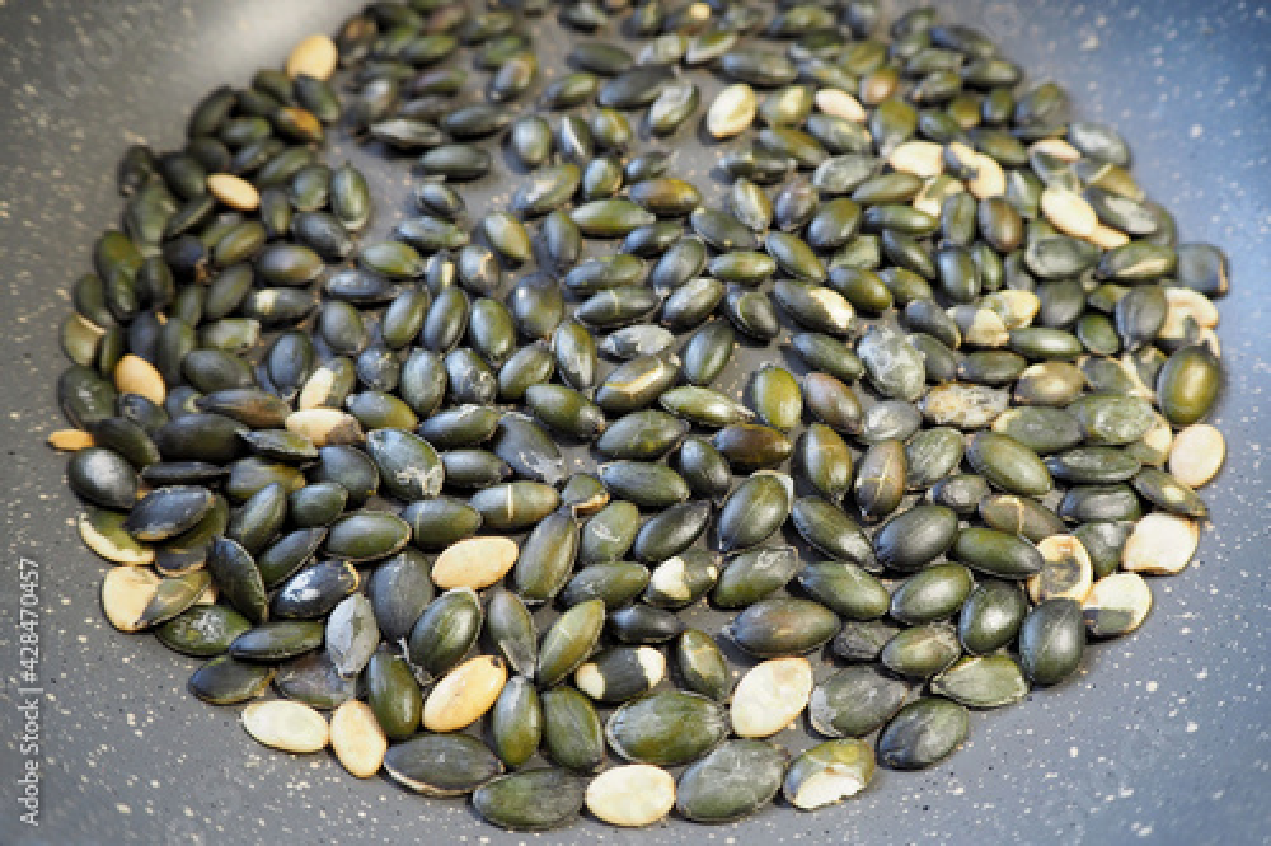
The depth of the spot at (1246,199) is 20.7 cm.
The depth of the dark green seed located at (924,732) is 16.6 cm.
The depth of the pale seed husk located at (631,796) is 16.3 cm.
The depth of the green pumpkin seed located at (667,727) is 16.5 cm.
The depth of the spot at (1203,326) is 19.6 cm.
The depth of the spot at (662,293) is 19.5 cm.
